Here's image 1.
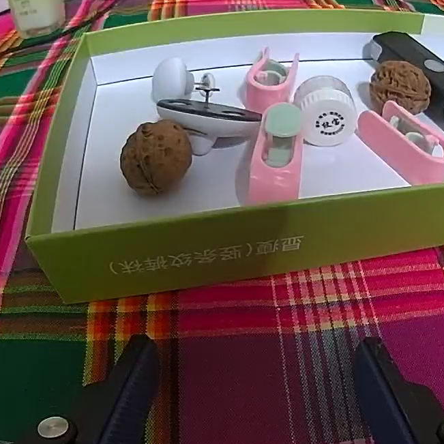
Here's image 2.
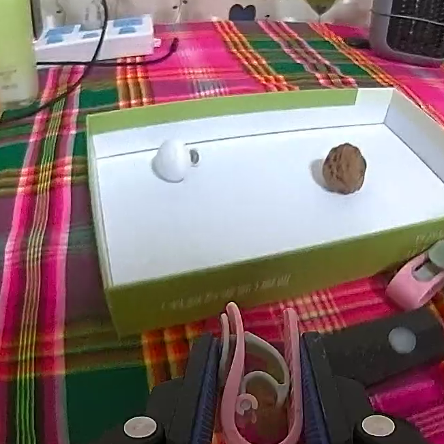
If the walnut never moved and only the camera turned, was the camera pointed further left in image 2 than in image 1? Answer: yes
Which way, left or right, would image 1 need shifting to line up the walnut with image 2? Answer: right
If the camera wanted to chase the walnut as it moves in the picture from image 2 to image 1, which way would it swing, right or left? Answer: left
